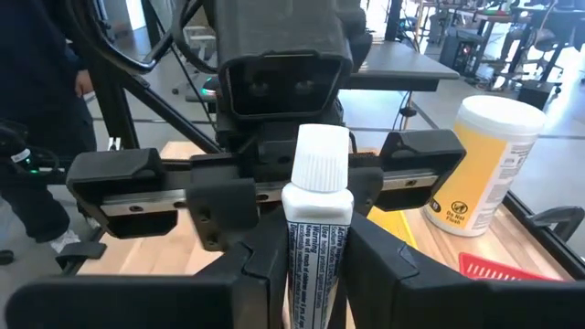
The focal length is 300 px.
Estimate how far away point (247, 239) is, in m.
0.076
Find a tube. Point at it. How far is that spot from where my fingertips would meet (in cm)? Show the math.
Where the fingertips would meet: at (318, 217), depth ≈ 10.9 cm
Tube: at (318, 219), depth ≈ 8.6 cm
Ahead = object depth − fingertip depth = 8.6 − 10.9 = -2.3 cm
Right of the fingertips ≈ -0.2 cm
Down from the fingertips ≈ -0.3 cm
Total distance = √(ahead² + right² + down²) = √((-2.3)² + (-0.2)² + (-0.3)²) = 2.3 cm
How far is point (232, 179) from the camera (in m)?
0.127
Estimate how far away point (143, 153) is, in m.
0.127
